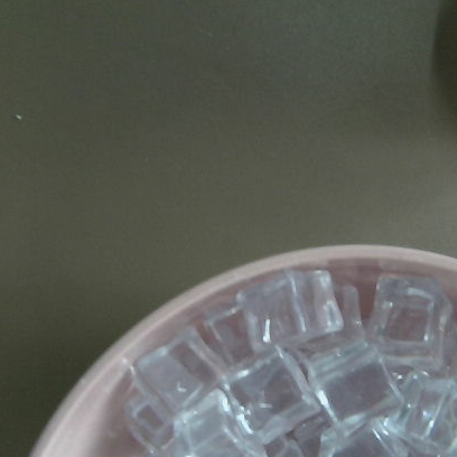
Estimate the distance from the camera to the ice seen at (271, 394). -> It's roughly 0.18 m from the lens.
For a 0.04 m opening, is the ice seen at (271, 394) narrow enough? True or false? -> True.
